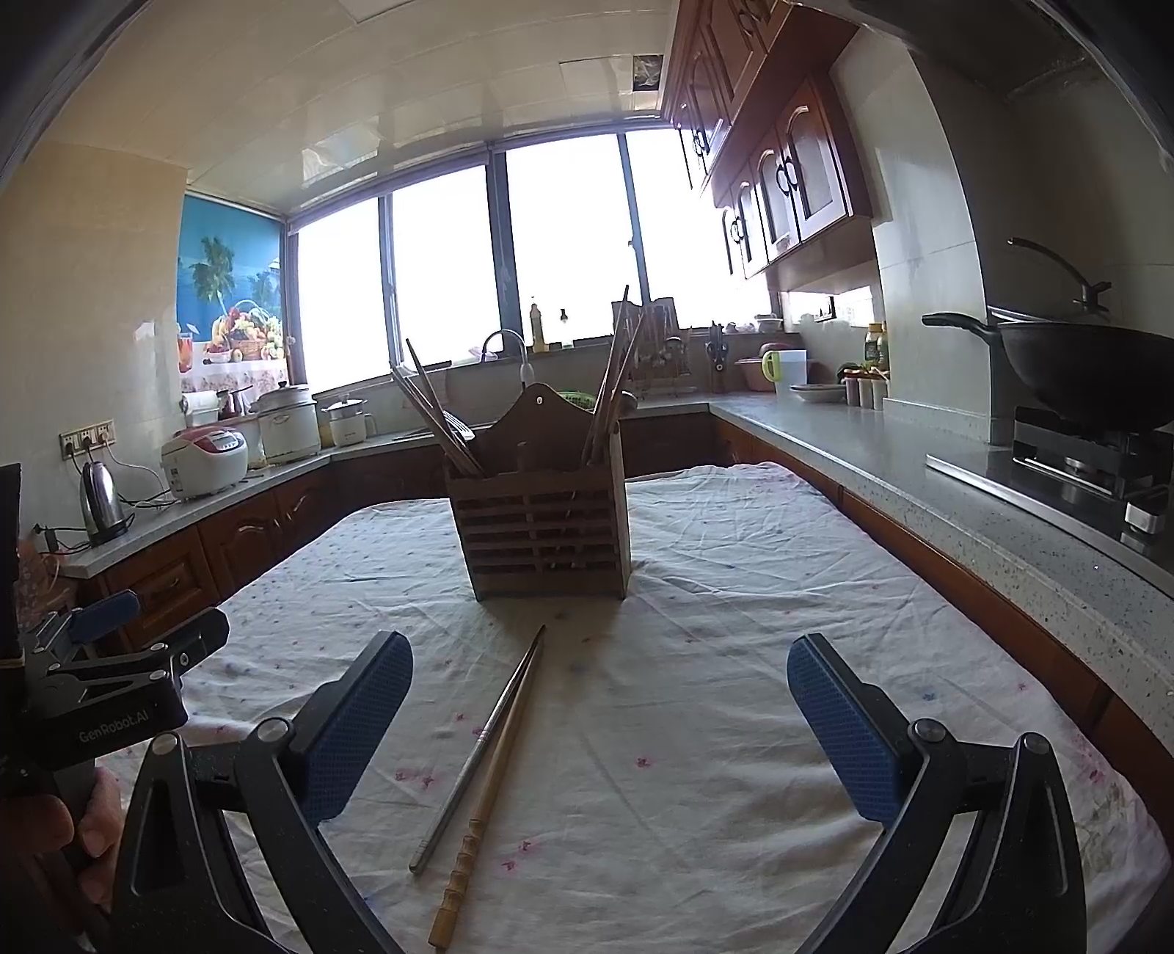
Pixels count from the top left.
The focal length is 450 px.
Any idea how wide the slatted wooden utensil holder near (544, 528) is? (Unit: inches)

Approximately 6.0 in.

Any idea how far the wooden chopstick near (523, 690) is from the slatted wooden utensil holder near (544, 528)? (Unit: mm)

Approximately 147 mm.

